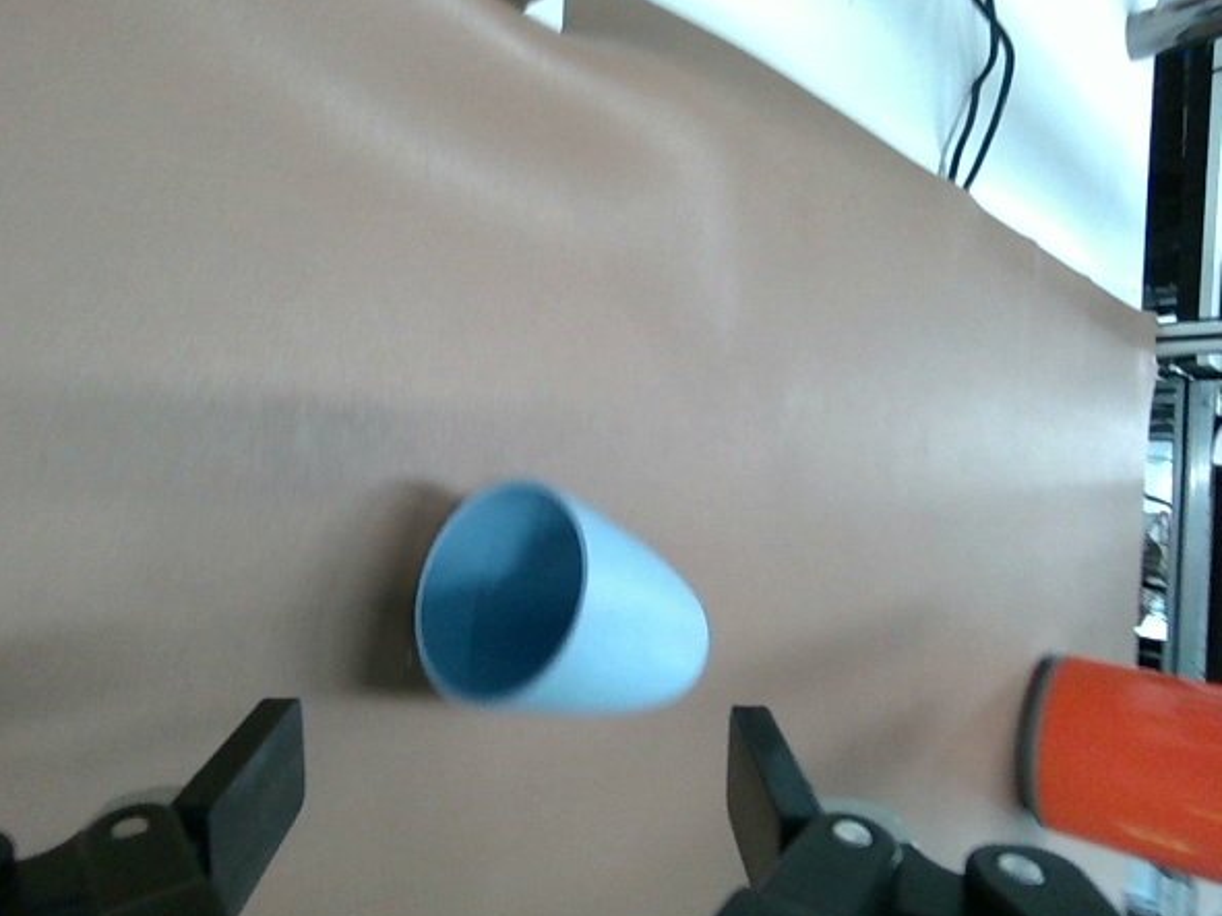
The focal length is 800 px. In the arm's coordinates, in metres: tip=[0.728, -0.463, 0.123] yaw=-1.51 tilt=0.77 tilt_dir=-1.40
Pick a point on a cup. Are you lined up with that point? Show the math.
Cup: at (544, 613)
Where the gripper would land, going straight down: (255, 651)
Gap right in the picture ~ 0.112 m
Gap up in the picture ~ -0.004 m
Picture right, in the arm's axes = (cos(yaw), sin(yaw)) = (cos(-1.51), sin(-1.51)) = (0.061, -0.998)
Picture up, in the arm's axes = (-sin(yaw), cos(yaw)) = (0.998, 0.061)
Move = gap right * picture right + gap up * picture up = 0.112 * (0.061, -0.998) + (-0.004) * (0.998, 0.061) = (0.003, -0.112) m
New position = tip + move = (0.728, -0.463) + (0.003, -0.112) = (0.731, -0.575) m
Length of the move = sqrt(0.003**2 + (-0.112)**2) = 0.112 m
Lined up (within 0.02 m)? 0.112 >= 0.02, so no
